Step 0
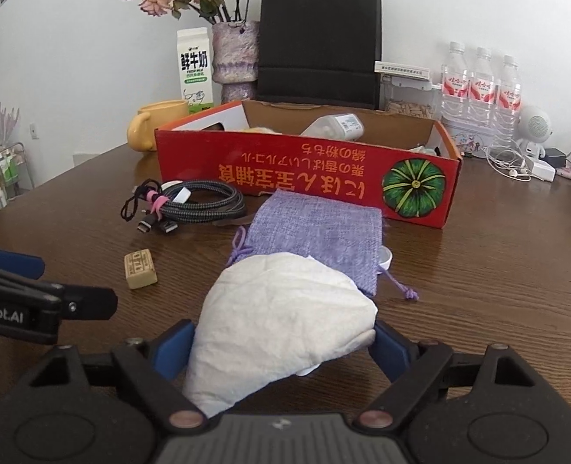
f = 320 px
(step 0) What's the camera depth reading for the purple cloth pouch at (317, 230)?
It's roughly 0.235 meters from the lens.
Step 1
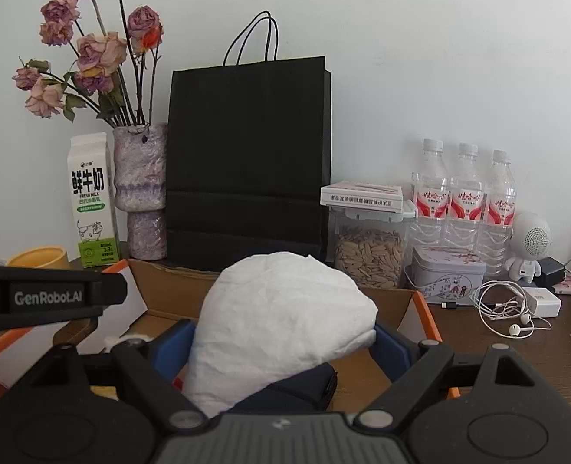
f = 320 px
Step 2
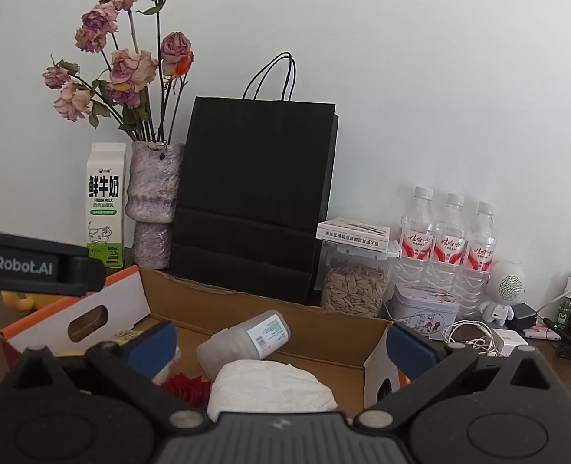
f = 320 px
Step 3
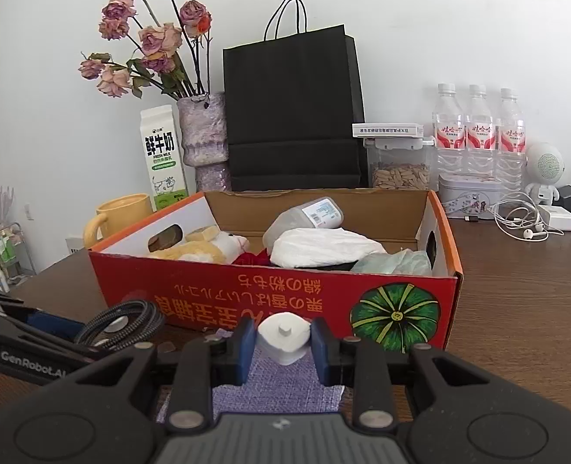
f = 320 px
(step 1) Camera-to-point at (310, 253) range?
0.459 meters or so.
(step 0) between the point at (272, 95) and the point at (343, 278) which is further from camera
Probably the point at (272, 95).
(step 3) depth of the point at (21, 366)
0.099 meters.
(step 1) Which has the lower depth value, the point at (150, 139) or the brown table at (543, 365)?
the brown table at (543, 365)
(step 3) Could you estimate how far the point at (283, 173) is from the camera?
Maybe 0.590 meters.
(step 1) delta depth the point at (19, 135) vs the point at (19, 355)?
Close to 0.521 meters.
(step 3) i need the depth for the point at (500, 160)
I'd say 0.483 meters.
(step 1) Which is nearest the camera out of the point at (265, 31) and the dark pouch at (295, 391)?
The dark pouch at (295, 391) is closer.
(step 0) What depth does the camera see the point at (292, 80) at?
Maybe 0.627 meters.
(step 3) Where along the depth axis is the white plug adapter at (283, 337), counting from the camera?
Its depth is about 0.115 meters.
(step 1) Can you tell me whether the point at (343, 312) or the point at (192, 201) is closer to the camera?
That's the point at (343, 312).
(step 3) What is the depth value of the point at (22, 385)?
0.189 meters.
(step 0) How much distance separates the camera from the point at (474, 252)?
Its depth is about 0.254 meters.
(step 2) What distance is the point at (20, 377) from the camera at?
The depth is 0.055 meters.
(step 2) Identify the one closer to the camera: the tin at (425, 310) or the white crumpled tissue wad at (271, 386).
The white crumpled tissue wad is closer.
